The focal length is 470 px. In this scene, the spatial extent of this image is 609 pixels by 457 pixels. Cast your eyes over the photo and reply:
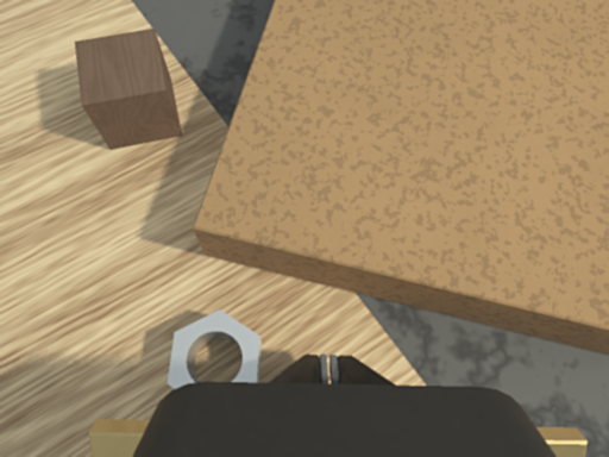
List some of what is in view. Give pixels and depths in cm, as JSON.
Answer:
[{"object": "nut", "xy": [209, 332], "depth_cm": 17.9}, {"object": "box", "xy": [427, 158], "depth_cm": 19.1}, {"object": "cube", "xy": [127, 88], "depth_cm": 19.6}]

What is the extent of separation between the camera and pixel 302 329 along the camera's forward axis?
0.644 ft

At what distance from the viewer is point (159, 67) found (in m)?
0.201

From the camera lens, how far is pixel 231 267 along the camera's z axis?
0.673 ft

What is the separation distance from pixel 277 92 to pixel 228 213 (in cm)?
5.9

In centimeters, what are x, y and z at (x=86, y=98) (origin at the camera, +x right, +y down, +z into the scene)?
(-9.0, -5.4, 19.4)

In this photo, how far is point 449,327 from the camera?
0.652 ft

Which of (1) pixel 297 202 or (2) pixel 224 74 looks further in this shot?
(2) pixel 224 74

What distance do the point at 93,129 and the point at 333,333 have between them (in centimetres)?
15.0

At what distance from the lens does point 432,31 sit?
0.710ft

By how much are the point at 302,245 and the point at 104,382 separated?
0.096 meters

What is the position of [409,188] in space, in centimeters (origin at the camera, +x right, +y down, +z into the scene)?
(4.1, -1.6, 18.5)

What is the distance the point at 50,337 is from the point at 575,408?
0.699ft

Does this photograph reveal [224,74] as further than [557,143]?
Yes

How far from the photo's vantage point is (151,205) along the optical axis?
214 mm

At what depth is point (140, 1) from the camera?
259 millimetres

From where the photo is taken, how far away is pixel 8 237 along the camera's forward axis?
0.676ft
